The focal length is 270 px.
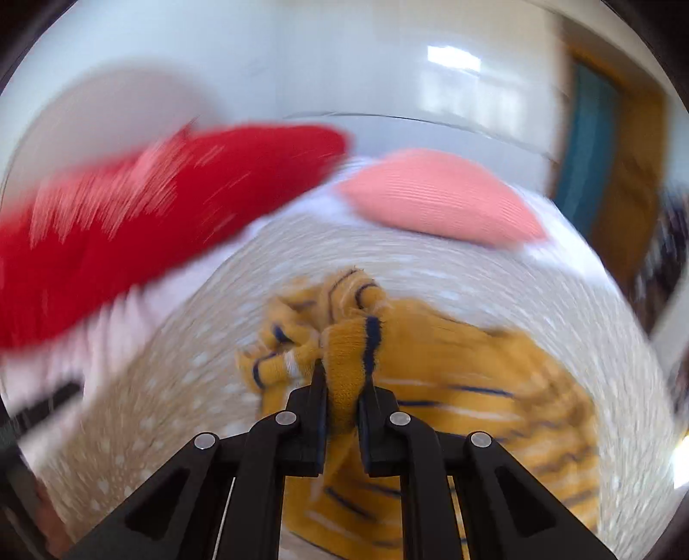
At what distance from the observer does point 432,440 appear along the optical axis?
6.6 centimetres

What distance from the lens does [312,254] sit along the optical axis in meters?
0.434

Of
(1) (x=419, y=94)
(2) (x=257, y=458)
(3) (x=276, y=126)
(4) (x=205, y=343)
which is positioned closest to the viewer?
(2) (x=257, y=458)

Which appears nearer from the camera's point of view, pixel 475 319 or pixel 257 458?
pixel 257 458

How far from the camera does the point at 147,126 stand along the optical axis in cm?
83.9

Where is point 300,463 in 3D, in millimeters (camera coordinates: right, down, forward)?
(-11, 47, 64)

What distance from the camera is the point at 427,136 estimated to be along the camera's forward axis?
159.1 centimetres

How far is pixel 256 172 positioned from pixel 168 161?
194 millimetres

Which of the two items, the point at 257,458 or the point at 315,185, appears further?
the point at 315,185

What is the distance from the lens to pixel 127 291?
338 millimetres

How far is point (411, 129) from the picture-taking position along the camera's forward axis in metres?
1.604

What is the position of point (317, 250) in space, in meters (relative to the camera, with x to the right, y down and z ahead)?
(-0.038, -0.077, 0.441)

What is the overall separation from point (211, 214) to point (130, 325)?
0.767 ft

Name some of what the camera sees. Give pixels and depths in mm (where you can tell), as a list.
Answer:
- beige dotted quilt (172,375): 250 mm
- pink cushion (435,194): 428 mm
- yellow striped sweater (431,358)
- red pillow (151,216): 318 mm

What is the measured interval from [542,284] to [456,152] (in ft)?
5.337

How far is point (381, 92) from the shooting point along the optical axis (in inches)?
59.13

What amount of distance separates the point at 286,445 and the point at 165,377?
0.259 meters

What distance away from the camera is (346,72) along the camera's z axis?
4.815 feet
